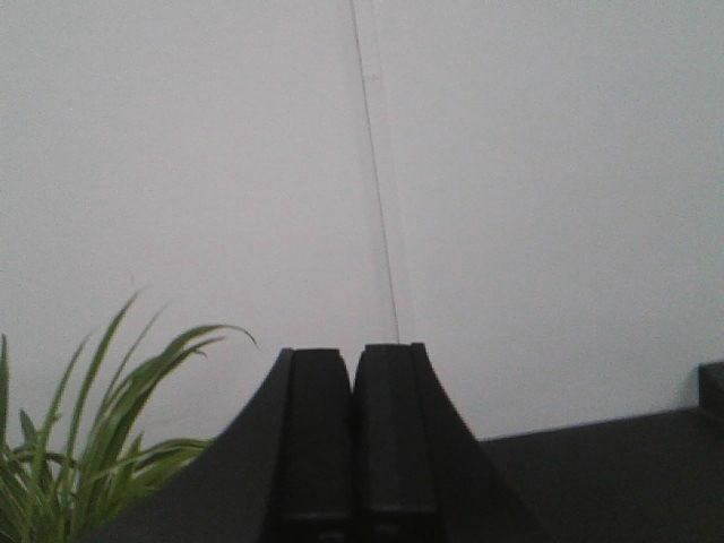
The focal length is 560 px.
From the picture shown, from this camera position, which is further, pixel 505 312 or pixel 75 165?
pixel 505 312

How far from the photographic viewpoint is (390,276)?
81.3 centimetres

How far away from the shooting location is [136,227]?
0.772 metres

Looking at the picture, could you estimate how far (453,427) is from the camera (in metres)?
0.092

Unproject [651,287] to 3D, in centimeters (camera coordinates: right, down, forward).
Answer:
(45.3, 5.9, 85.6)

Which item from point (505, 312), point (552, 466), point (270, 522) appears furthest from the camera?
point (505, 312)

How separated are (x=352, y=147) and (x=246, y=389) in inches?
15.11

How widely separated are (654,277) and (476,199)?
0.302 m

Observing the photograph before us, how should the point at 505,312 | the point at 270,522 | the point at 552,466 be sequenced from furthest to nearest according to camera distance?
the point at 505,312 → the point at 552,466 → the point at 270,522

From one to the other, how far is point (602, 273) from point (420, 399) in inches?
32.74

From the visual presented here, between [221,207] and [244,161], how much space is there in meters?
0.073

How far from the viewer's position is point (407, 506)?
0.075 meters

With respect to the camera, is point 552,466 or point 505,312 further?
point 505,312

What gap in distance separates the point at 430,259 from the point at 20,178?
571 millimetres

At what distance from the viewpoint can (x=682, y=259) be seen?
0.854 m

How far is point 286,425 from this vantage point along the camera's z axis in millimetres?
91

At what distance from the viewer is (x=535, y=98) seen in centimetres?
79.8

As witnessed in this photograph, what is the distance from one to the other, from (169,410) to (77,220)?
0.979 ft

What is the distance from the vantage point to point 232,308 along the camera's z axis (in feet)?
2.625

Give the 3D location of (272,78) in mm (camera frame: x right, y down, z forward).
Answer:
(-108, -233, 765)

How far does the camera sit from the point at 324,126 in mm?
777

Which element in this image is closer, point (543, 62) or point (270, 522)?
point (270, 522)

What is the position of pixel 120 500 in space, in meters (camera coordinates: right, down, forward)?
(-0.187, 0.203, 0.455)
